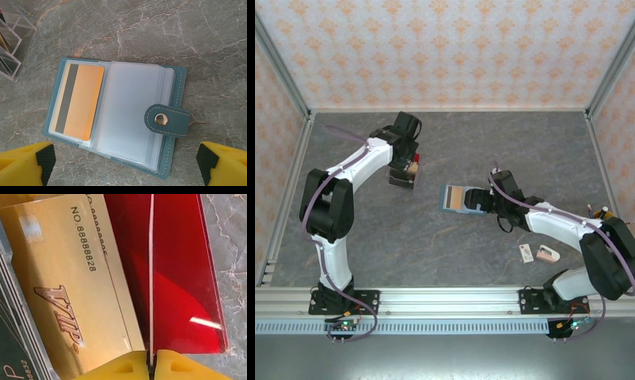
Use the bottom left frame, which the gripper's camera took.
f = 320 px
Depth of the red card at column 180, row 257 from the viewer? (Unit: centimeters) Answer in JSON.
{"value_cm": 11.8}

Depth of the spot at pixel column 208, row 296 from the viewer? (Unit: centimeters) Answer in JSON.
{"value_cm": 12.3}

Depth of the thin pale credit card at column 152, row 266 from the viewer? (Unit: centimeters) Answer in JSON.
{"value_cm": 12.0}

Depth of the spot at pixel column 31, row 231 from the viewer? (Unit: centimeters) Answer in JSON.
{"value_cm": 12.0}

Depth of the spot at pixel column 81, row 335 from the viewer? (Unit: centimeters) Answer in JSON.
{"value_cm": 13.8}

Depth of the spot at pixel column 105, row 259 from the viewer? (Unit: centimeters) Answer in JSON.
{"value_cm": 11.6}

